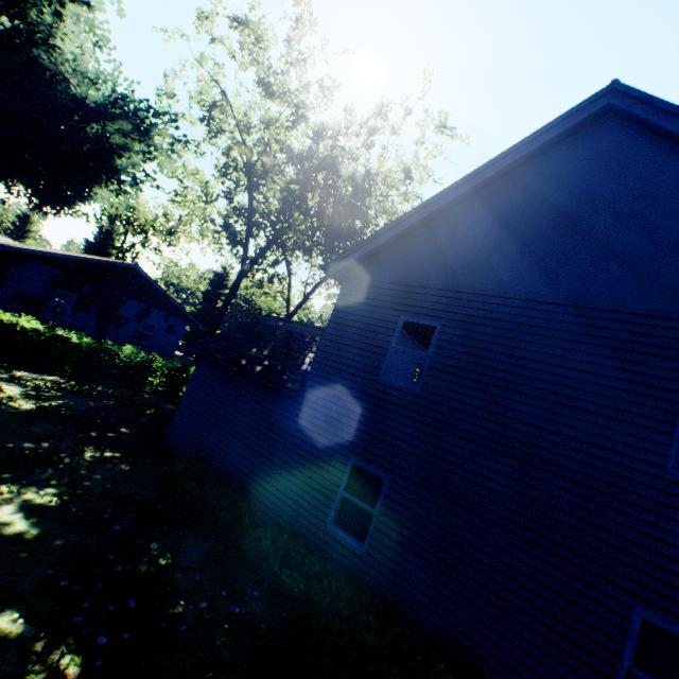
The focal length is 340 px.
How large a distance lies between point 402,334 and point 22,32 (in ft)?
78.9

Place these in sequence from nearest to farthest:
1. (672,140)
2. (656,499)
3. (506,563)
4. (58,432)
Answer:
1. (656,499)
2. (506,563)
3. (672,140)
4. (58,432)

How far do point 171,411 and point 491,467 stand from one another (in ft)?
49.5

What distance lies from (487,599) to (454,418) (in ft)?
9.79

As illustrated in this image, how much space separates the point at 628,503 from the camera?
5.10m

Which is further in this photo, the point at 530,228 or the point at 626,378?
the point at 530,228

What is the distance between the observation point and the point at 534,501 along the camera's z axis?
18.7 feet

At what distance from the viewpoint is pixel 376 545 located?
685 cm

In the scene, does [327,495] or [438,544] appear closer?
[438,544]

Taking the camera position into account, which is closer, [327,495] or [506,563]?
[506,563]

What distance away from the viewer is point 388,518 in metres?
6.89

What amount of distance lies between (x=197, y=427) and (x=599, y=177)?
1221 cm

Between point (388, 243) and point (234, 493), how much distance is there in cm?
744

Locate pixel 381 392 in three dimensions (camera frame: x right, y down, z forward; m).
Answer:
(0.97, 1.22, 7.86)

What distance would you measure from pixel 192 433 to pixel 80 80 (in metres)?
22.4

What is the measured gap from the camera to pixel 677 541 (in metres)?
4.72

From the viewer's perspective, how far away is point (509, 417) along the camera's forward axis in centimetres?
629

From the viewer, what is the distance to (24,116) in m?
19.6

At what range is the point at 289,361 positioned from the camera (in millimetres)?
10500

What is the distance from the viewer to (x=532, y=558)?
550 cm

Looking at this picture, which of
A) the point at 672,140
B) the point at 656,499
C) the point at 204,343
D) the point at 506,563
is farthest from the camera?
the point at 204,343

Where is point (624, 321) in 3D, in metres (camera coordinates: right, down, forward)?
(4.88, -0.30, 5.82)

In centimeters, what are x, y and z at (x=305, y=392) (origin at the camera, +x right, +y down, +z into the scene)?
(-92, 140, 905)
